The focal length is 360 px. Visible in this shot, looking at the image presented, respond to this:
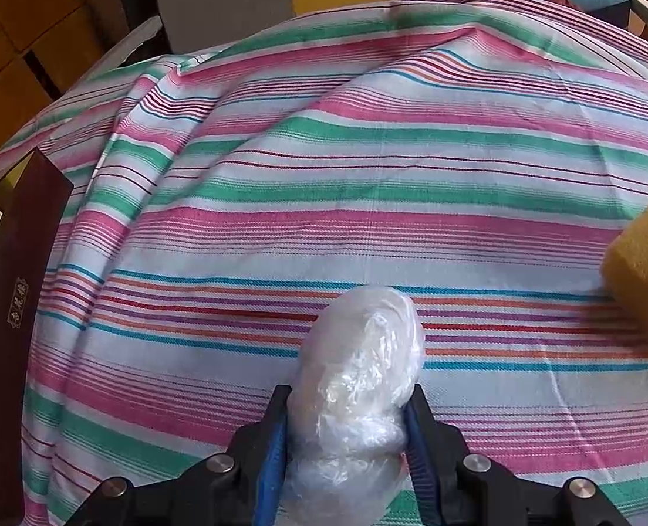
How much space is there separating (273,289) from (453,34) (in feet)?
0.73

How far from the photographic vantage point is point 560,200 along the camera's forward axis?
0.15m

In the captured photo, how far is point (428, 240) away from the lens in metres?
0.15

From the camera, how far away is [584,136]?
0.17m

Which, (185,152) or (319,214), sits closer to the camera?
(319,214)

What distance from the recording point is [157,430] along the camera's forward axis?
127mm

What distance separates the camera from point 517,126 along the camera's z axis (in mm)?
181

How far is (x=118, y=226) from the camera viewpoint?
20.5 cm

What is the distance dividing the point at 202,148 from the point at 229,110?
0.04 meters

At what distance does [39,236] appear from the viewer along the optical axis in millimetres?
206

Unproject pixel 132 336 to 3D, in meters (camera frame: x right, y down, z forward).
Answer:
(-0.092, 0.033, 0.153)

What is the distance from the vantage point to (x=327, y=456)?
0.281 ft

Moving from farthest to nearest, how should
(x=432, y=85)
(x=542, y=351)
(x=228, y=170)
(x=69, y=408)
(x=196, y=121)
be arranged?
(x=196, y=121), (x=432, y=85), (x=228, y=170), (x=69, y=408), (x=542, y=351)

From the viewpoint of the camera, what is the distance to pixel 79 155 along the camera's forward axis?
29.2 centimetres

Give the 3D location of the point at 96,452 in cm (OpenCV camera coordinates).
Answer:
(-10.6, 8.3, 12.4)

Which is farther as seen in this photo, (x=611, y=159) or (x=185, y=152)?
(x=185, y=152)

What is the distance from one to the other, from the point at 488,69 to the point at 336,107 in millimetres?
122

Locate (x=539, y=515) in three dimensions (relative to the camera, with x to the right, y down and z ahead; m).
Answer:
(0.047, 0.055, 0.054)

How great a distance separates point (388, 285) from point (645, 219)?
0.371ft

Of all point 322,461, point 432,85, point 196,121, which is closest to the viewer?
point 322,461

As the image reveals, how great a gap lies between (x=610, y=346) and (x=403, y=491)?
0.329ft

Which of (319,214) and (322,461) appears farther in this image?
(319,214)

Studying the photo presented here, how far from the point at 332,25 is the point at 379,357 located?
26.3 centimetres
